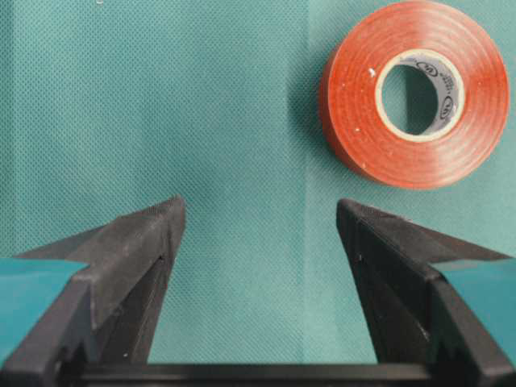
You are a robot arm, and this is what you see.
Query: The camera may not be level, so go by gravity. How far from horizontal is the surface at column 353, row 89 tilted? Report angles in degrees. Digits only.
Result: 1
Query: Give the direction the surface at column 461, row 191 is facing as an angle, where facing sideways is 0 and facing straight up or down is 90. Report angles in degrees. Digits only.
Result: 90
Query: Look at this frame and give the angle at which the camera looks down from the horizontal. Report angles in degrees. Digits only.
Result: 83
